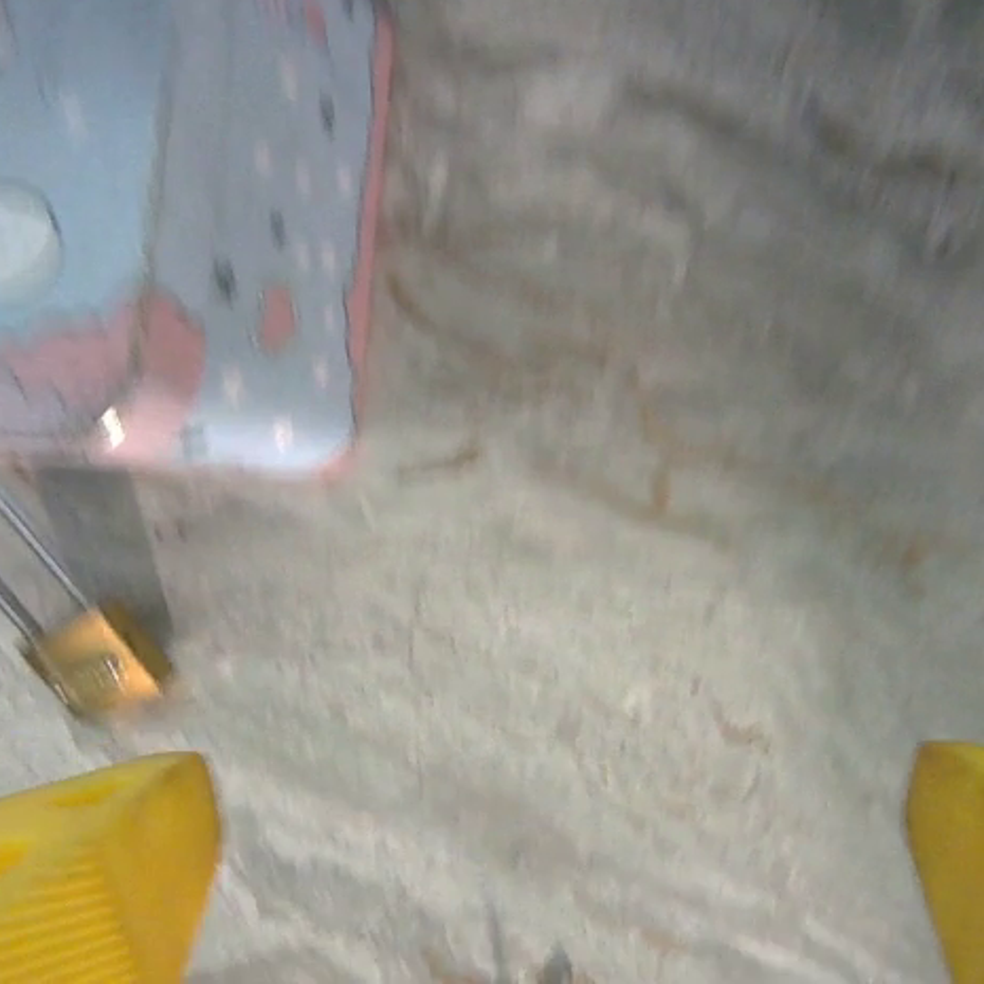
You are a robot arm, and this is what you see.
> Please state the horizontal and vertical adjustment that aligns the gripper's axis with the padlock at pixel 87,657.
It's 116 millimetres left and 54 millimetres down.
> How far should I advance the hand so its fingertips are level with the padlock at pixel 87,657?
95 millimetres from the fingertips.
